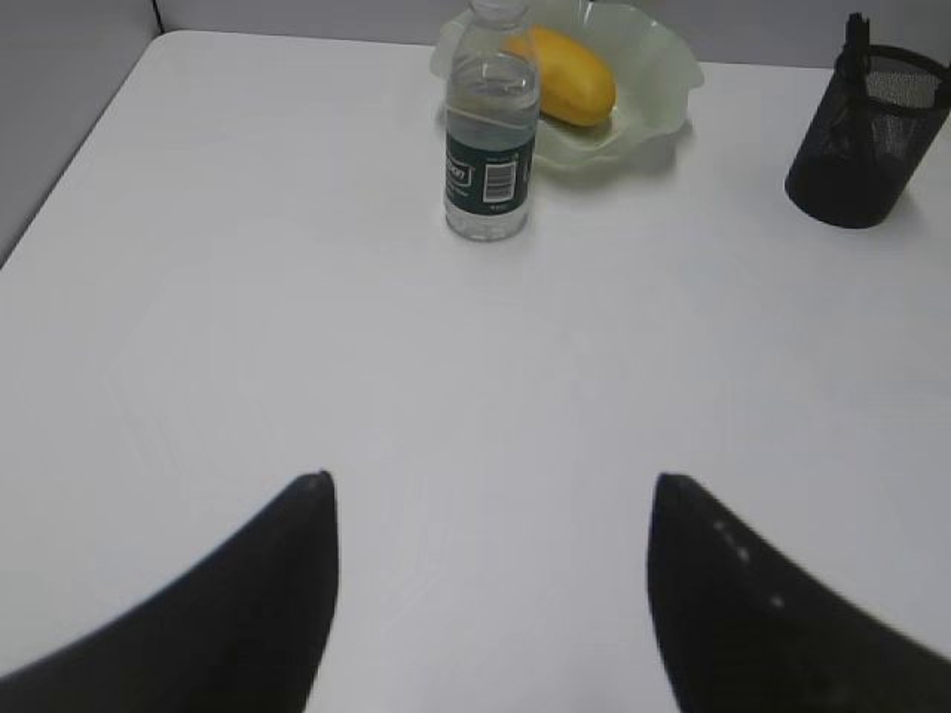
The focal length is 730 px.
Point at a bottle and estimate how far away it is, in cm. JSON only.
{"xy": [494, 88], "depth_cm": 41.6}
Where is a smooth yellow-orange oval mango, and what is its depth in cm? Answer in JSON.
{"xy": [580, 92], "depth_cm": 56.9}
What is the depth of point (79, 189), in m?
0.523
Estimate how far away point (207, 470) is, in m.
0.381
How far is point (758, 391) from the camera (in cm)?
43.5
